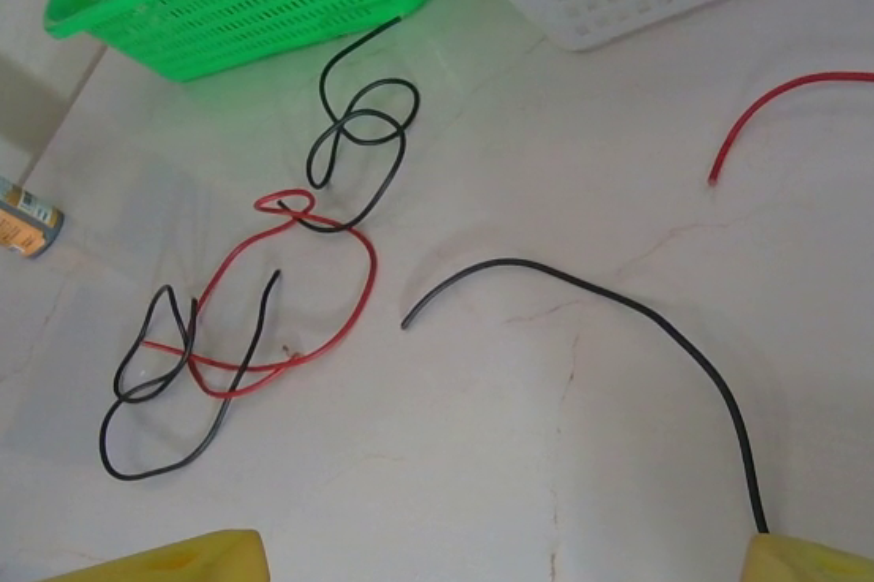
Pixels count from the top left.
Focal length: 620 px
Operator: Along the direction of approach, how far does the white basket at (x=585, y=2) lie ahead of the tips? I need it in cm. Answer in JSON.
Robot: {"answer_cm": 26.5}
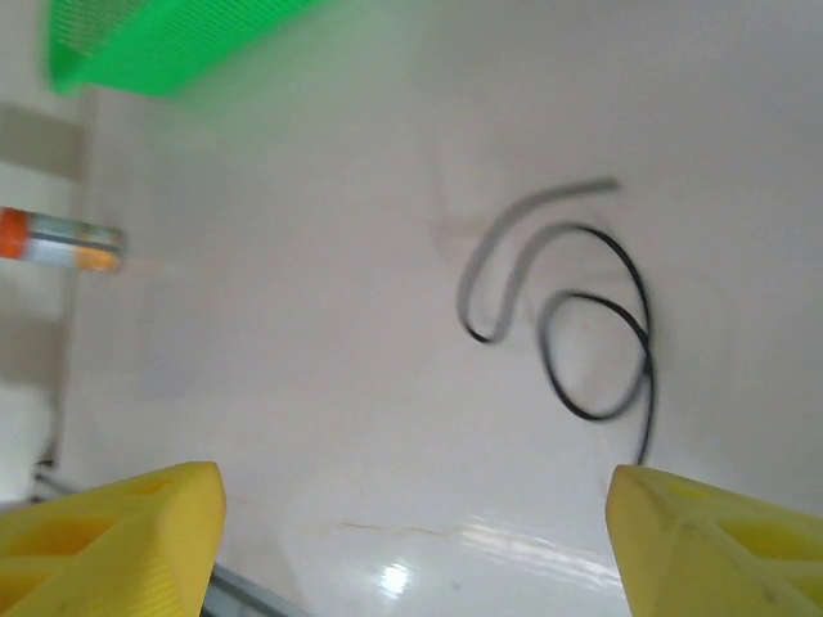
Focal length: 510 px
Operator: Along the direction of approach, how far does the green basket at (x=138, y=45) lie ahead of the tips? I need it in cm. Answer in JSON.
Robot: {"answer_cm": 37.3}
